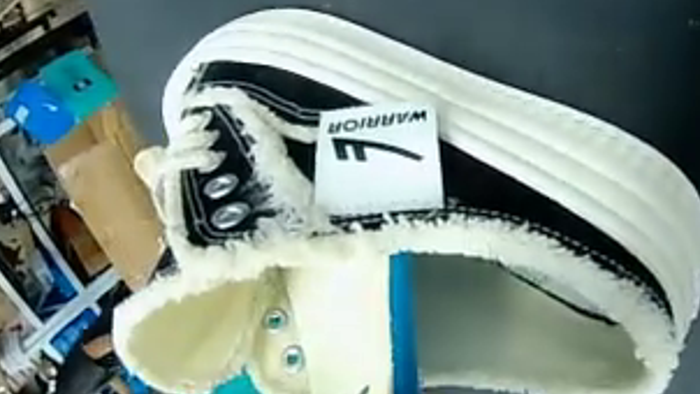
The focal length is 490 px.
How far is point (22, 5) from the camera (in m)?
2.559
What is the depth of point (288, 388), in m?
0.175
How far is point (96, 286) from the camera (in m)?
2.613
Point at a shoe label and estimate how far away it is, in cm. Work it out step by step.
Position in the image: (378, 151)
Opposite edges: (316, 163), (438, 155)
Size in the image = sqrt((438 - 316)^2 + (163 - 155)^2) = 122 px
True size ≈ 3.4 cm
Distance from the camera = focal length * true size / size in the image = 490 * 3.4 / 122 = 13.7 cm
